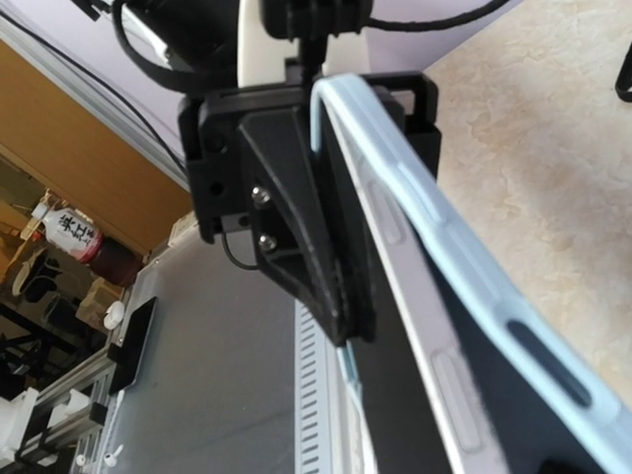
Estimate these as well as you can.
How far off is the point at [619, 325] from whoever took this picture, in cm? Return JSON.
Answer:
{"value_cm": 29.4}
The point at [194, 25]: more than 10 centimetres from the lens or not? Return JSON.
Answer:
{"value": true}
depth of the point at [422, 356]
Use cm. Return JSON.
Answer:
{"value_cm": 7.5}
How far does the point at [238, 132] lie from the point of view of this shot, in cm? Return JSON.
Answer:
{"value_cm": 16.4}
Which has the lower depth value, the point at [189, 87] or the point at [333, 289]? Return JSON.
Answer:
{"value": "point at [333, 289]"}
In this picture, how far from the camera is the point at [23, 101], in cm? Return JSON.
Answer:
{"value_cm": 133.6}
